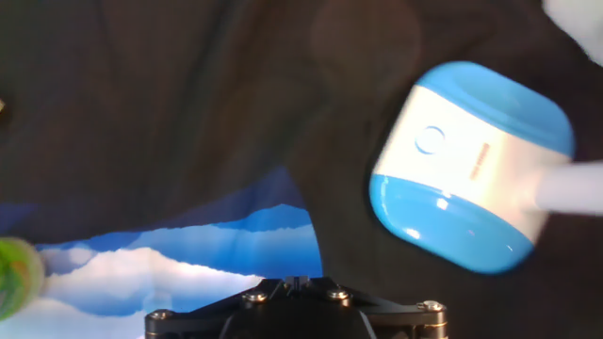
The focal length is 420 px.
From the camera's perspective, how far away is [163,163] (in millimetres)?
381

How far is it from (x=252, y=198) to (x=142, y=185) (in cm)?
9.7

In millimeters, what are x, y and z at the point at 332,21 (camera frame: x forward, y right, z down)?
(398, 26, -135)

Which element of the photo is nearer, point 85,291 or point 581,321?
point 85,291

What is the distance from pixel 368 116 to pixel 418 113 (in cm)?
4.5

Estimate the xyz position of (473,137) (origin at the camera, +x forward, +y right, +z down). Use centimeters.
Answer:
(36.9, 14.6, -2.5)

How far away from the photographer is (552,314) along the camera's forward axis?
394 millimetres

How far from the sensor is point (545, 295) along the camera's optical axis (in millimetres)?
395

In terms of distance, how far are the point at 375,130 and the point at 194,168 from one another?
0.553 ft

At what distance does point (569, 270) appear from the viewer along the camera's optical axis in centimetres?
39.8

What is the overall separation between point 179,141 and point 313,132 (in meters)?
0.121

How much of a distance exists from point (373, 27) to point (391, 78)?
0.051 meters

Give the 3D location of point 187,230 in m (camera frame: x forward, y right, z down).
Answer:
(0.379, -0.104, 0.058)

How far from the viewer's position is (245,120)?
15.27 inches

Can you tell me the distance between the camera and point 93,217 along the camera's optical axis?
0.376 m

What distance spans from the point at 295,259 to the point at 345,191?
0.250 ft

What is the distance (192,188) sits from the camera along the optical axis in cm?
38.1

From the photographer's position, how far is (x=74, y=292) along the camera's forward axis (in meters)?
0.371

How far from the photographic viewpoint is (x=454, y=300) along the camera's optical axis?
0.389m
